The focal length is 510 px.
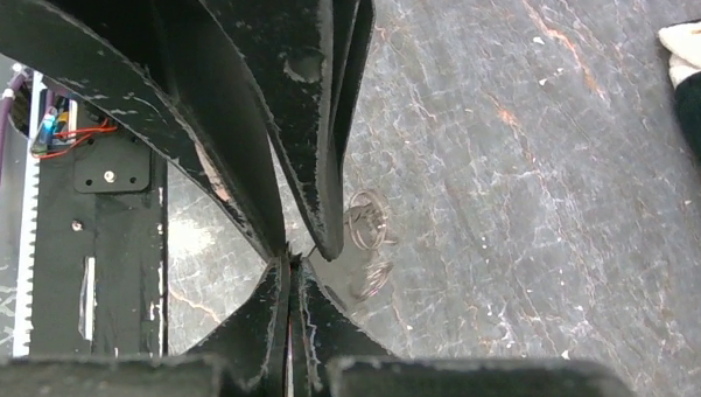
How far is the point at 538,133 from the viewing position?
51.9 centimetres

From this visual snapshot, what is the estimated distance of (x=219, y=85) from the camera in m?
0.126

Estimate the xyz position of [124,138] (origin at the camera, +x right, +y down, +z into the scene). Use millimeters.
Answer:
(-211, -56, 450)

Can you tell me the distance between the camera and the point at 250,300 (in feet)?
0.334

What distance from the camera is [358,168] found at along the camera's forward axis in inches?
19.05

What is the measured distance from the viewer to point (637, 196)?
0.515 meters

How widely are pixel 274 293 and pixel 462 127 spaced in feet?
1.413

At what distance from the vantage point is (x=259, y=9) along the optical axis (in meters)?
0.080

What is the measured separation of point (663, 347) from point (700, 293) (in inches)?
2.55

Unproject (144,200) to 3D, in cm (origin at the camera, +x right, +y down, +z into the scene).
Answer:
(-18.9, 0.2, 44.4)

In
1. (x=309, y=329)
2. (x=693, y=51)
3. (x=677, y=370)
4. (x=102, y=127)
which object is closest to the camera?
(x=309, y=329)

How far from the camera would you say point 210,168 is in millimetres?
126

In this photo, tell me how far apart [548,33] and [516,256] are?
0.792ft

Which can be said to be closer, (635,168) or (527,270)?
(527,270)

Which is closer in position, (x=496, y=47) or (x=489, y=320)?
(x=489, y=320)

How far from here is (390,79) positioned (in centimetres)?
51.4

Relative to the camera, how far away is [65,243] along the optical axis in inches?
16.63

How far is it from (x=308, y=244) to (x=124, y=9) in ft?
1.224

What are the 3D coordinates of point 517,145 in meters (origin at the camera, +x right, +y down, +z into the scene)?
(0.161, -0.051, 0.513)

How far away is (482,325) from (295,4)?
1.398 feet

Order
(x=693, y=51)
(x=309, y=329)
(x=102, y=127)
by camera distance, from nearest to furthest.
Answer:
(x=309, y=329)
(x=102, y=127)
(x=693, y=51)

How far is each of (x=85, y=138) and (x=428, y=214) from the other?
327 mm

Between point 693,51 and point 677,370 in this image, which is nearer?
point 677,370
